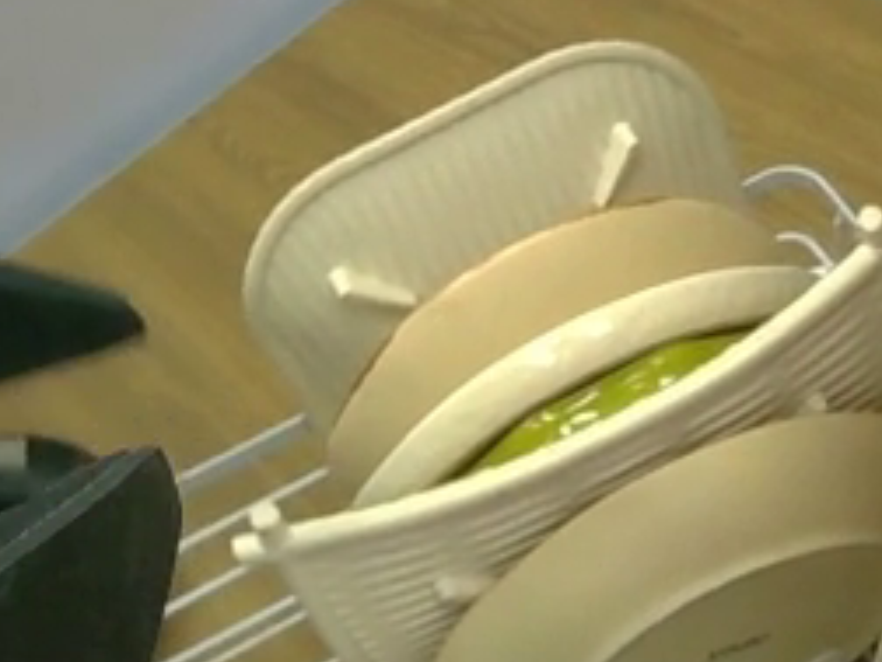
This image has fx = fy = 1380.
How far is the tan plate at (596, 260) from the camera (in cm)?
49.9
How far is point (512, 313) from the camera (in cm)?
47.5
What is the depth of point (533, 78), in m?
0.503
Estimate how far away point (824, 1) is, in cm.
81.9
